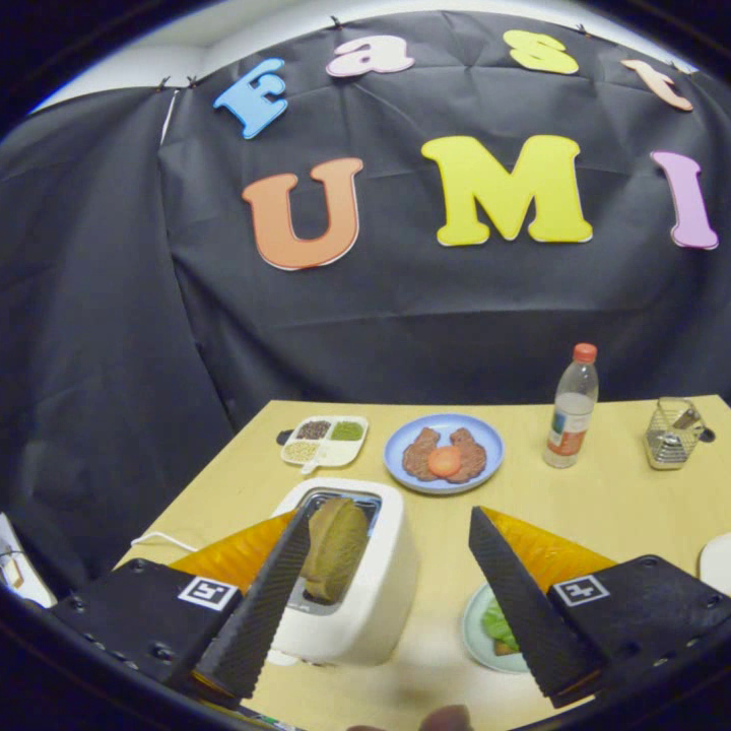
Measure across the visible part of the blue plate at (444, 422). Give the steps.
Actual size ≈ 20.8 cm
Edges: (384, 453), (503, 453)
Apparent size = 503 - 384 = 119 px
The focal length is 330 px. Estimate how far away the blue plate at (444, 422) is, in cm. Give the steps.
Distance from the camera = focal length * actual size / apparent size = 330 * 20.8 / 119 = 57.7 cm
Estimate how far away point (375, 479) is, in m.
0.521
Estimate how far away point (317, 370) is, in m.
0.845
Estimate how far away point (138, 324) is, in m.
0.651
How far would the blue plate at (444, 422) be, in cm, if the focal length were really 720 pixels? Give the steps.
Distance from the camera = focal length * actual size / apparent size = 720 * 20.8 / 119 = 125.8 cm
